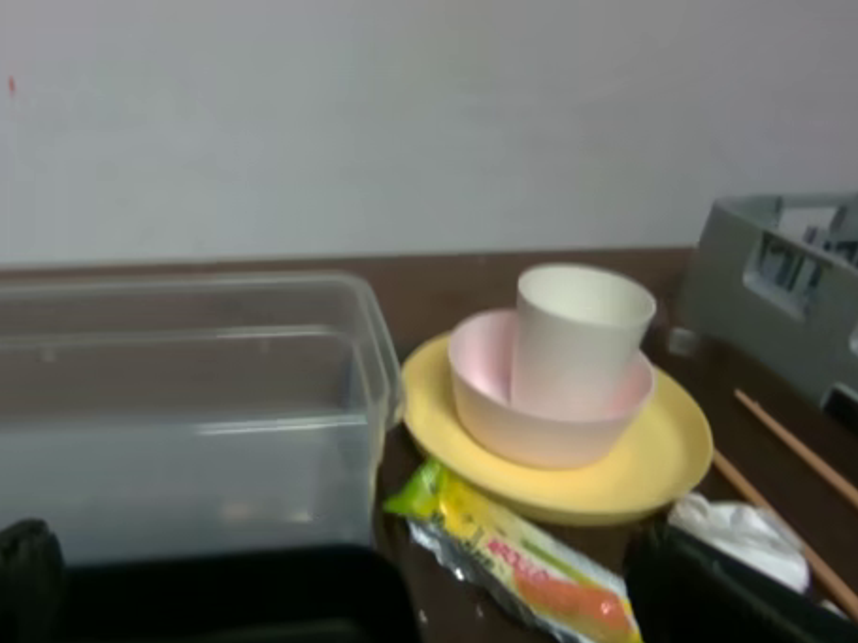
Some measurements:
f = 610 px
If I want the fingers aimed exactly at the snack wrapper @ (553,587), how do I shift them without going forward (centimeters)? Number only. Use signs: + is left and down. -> (-10, +15)
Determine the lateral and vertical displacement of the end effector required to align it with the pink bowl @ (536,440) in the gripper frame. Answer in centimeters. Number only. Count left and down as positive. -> (-11, +12)
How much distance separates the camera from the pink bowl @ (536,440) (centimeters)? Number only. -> 33
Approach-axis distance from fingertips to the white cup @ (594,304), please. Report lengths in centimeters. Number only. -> 27
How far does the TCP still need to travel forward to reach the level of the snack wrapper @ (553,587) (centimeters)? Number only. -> 13
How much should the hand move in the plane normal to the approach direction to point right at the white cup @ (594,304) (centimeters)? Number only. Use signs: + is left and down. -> (-15, +7)
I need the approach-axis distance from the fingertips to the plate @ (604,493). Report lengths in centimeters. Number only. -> 19
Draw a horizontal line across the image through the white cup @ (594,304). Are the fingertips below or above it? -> Below
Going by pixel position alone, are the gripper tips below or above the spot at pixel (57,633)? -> Above
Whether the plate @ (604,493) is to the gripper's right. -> Yes
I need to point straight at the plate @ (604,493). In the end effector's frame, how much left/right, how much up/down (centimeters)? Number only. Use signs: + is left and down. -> (-14, +15)
